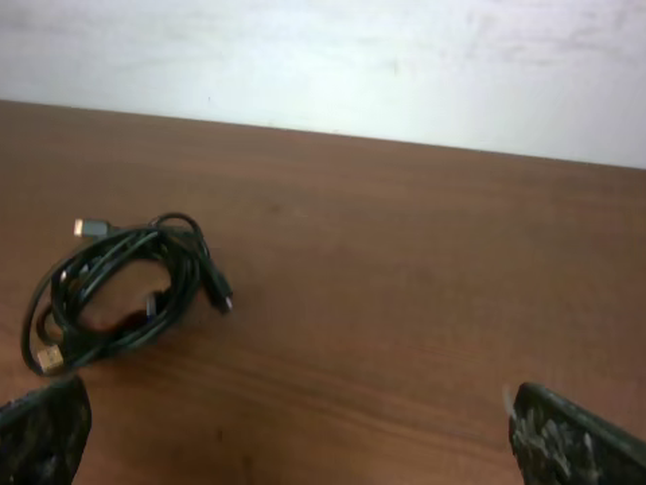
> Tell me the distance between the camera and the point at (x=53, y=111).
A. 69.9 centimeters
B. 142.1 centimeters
A
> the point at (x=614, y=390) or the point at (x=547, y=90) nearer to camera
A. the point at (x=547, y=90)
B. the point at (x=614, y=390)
B
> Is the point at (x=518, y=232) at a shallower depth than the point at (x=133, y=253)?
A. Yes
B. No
B
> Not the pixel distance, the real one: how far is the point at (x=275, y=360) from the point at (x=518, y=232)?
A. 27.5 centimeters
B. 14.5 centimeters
A
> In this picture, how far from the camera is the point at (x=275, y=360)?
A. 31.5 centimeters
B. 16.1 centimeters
A
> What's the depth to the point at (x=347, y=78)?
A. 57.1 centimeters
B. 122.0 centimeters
A
